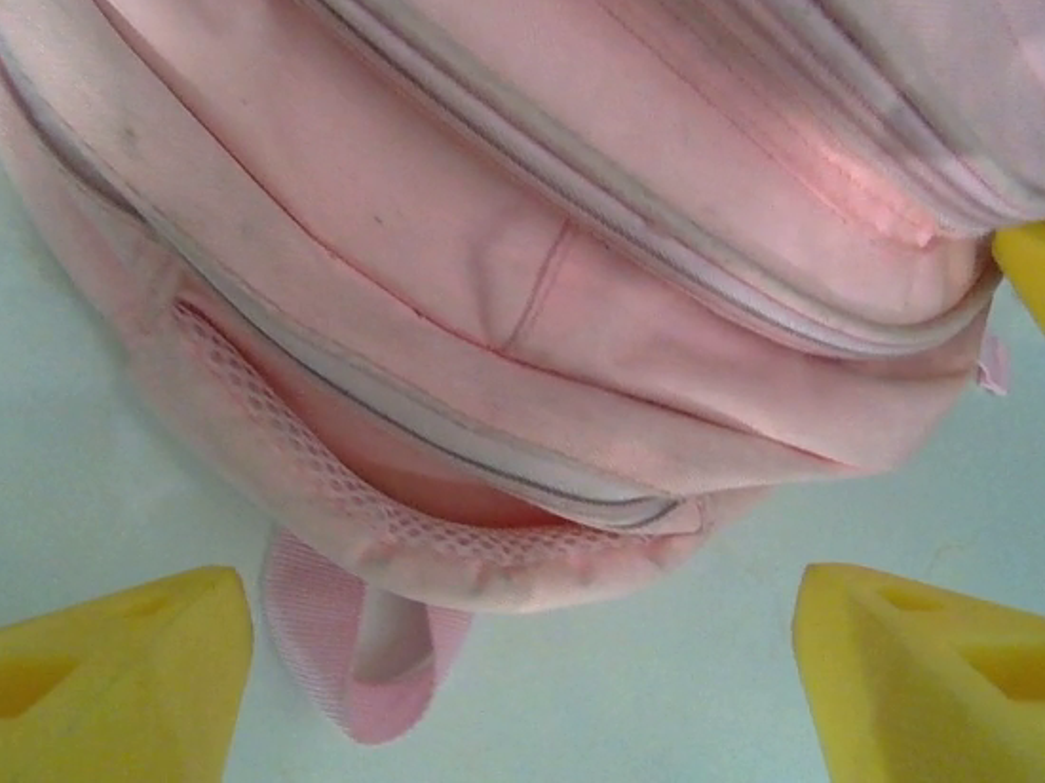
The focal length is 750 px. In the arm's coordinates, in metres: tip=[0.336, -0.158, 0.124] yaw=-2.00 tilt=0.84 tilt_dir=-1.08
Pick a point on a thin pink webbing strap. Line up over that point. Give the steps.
Thin pink webbing strap: pixel (316, 603)
Where the gripper would land: (276, 537)
Gap right in the picture ~ 0.011 m
Gap up in the picture ~ -0.017 m
Picture right, in the arm's axes = (cos(yaw), sin(yaw)) = (cos(-2.00), sin(-2.00)) = (-0.416, -0.909)
Picture up, in the arm's axes = (-sin(yaw), cos(yaw)) = (0.909, -0.416)
Move = gap right * picture right + gap up * picture up = 0.011 * (-0.416, -0.909) + (-0.017) * (0.909, -0.416) = (-0.020, -0.003) m
Goal = tip + move = (0.336, -0.158) + (-0.020, -0.003) = (0.316, -0.161) m
Length of the move = sqrt((-0.020)**2 + (-0.003)**2) = 0.02022 m
Lined up before the move (within 0.02 m)? 0.02022 >= 0.02, so no
